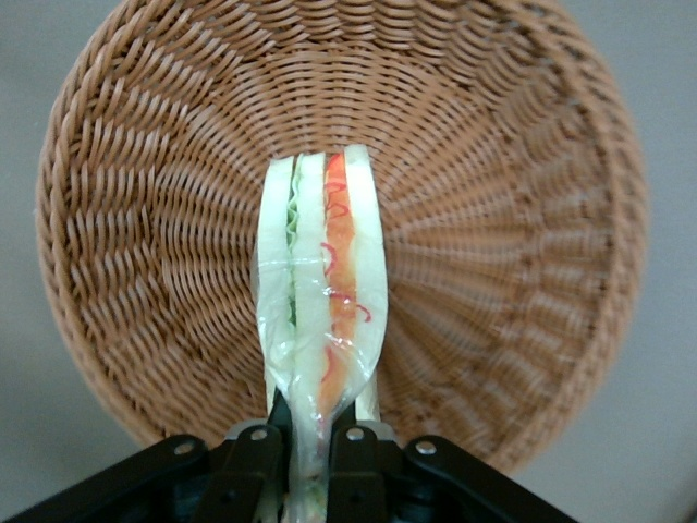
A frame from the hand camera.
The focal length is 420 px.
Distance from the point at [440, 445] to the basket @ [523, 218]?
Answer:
Best guess: 16.1 cm.
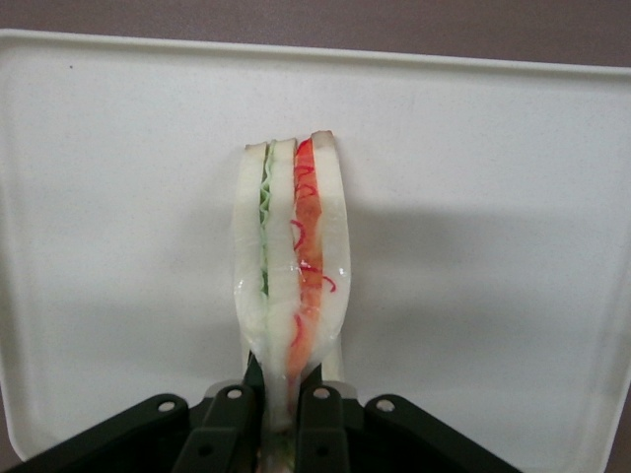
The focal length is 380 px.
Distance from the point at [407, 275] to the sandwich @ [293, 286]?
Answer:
Best guess: 9.8 cm.
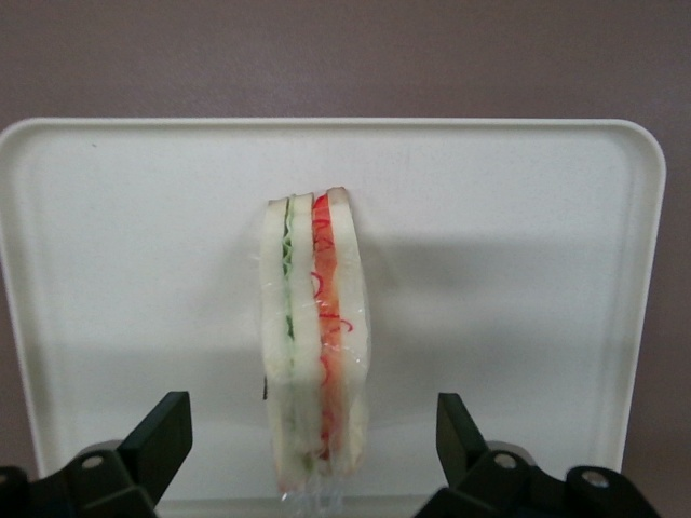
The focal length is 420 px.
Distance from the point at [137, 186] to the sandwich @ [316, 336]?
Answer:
Best guess: 14.5 cm.
